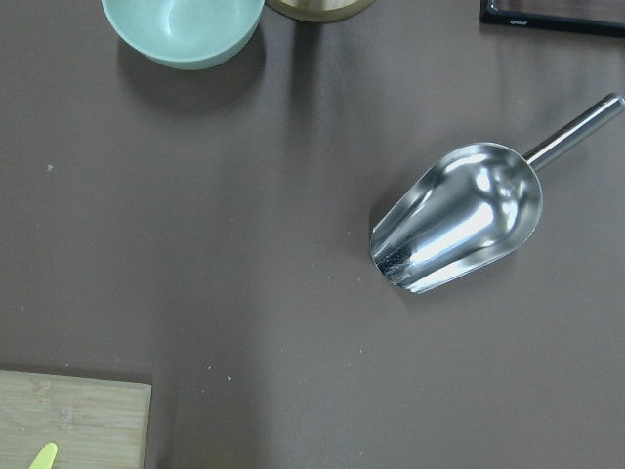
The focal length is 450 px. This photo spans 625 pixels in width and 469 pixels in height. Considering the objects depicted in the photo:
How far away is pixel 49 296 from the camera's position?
400 mm

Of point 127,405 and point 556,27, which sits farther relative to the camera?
point 556,27

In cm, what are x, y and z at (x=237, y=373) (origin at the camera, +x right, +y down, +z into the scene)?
(-6.7, 12.4, 39.9)

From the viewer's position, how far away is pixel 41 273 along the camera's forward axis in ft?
1.317

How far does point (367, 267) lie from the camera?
0.411 metres

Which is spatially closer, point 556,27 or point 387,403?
point 387,403

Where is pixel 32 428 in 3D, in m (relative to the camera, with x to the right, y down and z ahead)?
(-0.234, 0.163, 0.374)

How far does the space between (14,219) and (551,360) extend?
0.501 m

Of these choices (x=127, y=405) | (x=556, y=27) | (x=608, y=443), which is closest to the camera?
(x=127, y=405)

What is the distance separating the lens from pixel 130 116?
1.366 ft

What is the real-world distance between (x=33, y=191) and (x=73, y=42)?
0.144 meters

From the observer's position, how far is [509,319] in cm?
41.1

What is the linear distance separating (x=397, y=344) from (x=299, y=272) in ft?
0.360

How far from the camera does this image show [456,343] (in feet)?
1.336

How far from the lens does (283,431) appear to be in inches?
15.57

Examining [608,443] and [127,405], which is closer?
[127,405]

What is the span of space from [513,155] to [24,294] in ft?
1.440

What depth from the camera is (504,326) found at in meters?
0.410

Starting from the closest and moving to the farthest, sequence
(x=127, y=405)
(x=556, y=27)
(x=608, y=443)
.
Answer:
(x=127, y=405) < (x=608, y=443) < (x=556, y=27)

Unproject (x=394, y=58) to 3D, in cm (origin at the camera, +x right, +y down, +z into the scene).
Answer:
(7.6, -16.6, 42.8)

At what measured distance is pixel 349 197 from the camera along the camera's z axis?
1.363 feet

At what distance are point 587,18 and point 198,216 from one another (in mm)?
411

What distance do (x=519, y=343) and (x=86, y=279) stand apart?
39.3cm
